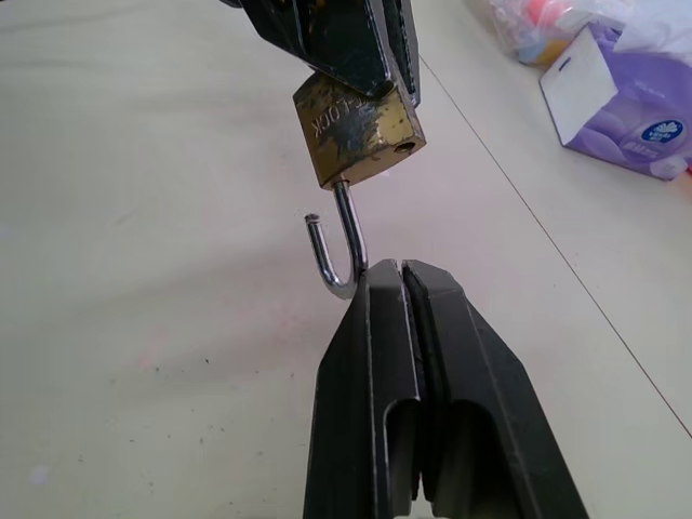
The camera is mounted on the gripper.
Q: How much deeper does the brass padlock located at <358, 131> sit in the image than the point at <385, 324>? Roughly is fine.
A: 0.03 meters
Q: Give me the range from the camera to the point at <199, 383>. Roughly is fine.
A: 0.16 meters
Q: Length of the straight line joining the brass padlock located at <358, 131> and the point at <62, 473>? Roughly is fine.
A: 0.14 meters
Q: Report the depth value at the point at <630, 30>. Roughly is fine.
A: 0.30 meters
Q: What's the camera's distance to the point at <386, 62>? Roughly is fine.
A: 0.09 meters
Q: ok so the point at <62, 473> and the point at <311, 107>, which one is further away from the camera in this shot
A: the point at <62, 473>
